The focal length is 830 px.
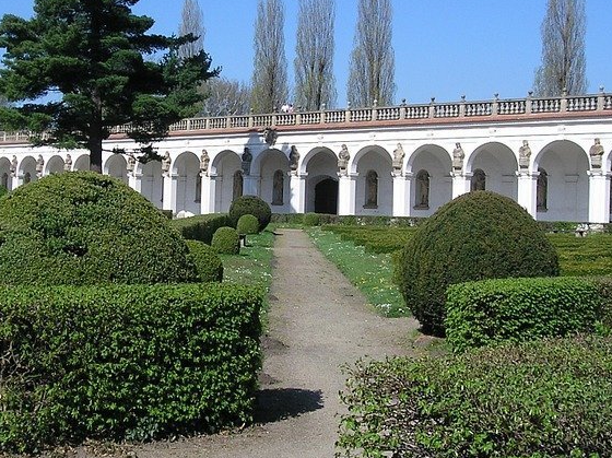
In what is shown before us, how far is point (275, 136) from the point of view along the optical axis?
47870mm

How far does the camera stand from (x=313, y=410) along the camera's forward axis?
27.2ft

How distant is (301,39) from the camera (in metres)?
55.2

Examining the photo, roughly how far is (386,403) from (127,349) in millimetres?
3117

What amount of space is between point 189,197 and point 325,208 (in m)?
10.4

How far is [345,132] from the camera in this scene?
148 ft

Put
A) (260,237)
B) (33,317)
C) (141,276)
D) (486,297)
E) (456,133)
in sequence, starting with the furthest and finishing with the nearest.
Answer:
(456,133), (260,237), (486,297), (141,276), (33,317)

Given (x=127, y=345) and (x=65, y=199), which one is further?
(x=65, y=199)

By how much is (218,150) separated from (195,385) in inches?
1721

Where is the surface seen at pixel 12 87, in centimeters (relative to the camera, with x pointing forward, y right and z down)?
(2846, -1029, -495)

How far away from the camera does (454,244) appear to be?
1204cm

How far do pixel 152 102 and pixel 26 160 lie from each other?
3567 cm

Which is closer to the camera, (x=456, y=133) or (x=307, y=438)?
(x=307, y=438)

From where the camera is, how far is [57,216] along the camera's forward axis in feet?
24.9

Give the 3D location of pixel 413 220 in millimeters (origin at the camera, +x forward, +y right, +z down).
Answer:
(42126, 5382, -451)

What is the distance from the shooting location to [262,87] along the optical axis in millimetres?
56279

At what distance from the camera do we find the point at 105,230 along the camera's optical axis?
7741 mm

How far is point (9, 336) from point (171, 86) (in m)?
26.5

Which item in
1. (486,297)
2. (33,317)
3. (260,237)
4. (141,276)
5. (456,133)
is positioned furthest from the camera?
(456,133)

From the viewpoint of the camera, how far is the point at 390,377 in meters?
4.17

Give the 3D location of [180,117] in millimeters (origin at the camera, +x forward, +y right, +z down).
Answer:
(31163, -4750, -4230)

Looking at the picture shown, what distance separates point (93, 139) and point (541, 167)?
2222 cm

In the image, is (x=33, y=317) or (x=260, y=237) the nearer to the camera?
(x=33, y=317)
